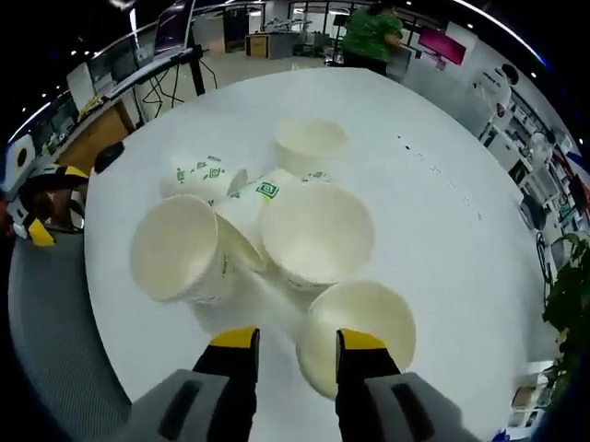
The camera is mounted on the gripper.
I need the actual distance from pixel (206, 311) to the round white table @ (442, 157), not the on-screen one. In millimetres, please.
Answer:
Just about 510 millimetres.
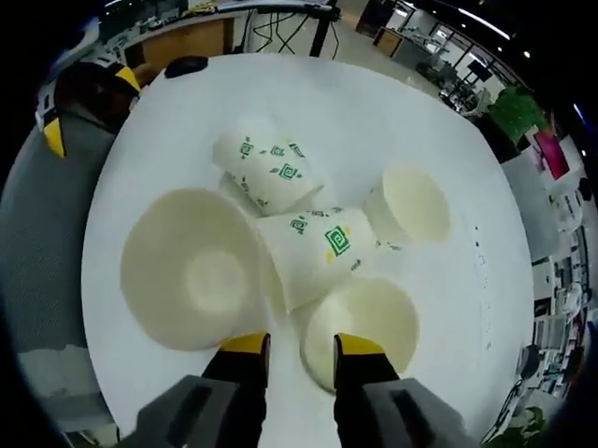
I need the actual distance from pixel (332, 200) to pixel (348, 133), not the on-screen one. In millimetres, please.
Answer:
Just about 122 millimetres.
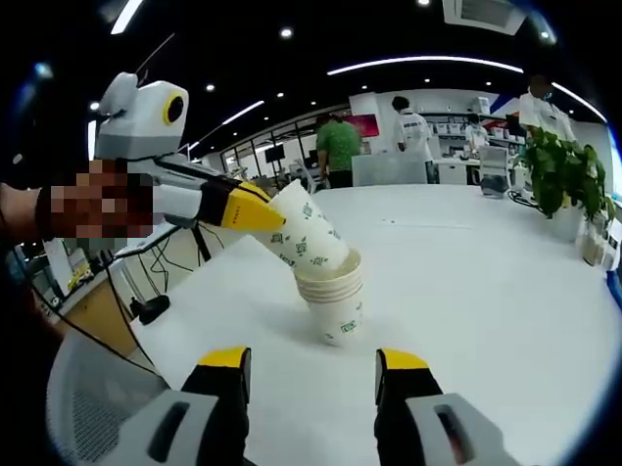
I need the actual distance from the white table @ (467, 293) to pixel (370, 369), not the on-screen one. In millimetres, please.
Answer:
Just about 194 millimetres.
